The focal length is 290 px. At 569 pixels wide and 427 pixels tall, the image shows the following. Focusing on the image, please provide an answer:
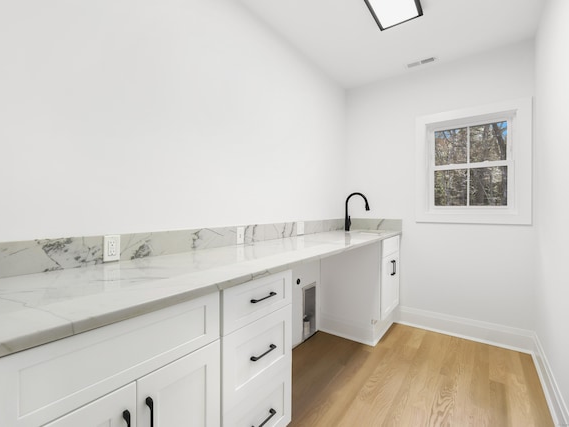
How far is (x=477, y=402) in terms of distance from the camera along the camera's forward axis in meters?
1.68

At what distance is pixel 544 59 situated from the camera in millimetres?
1961

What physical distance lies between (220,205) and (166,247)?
0.43m

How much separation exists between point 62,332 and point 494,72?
324cm

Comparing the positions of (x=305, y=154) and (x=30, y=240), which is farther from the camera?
(x=305, y=154)

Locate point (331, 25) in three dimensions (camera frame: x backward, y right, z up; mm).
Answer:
(-2132, 343, 1394)

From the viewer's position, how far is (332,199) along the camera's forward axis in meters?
2.95

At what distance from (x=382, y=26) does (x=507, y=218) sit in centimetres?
181

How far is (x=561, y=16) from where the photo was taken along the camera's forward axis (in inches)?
61.0

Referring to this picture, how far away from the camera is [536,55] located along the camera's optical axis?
225 centimetres

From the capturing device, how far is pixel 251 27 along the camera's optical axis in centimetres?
197

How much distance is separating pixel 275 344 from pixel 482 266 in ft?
7.00

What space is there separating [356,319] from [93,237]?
206 centimetres

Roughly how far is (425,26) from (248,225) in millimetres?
1955

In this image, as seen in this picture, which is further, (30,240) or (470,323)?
(470,323)

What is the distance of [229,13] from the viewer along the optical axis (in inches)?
70.9

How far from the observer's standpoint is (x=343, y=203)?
3.16m

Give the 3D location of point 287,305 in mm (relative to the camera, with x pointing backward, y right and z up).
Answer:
(-1331, 11, -429)

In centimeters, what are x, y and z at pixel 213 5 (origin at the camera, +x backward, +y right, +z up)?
(-169, -43, 124)

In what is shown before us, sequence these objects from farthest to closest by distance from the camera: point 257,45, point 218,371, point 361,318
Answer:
point 361,318, point 257,45, point 218,371

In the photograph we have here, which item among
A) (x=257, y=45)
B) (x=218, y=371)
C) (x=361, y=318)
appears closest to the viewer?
(x=218, y=371)

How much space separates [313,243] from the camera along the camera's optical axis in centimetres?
192

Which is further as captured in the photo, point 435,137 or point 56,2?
point 435,137
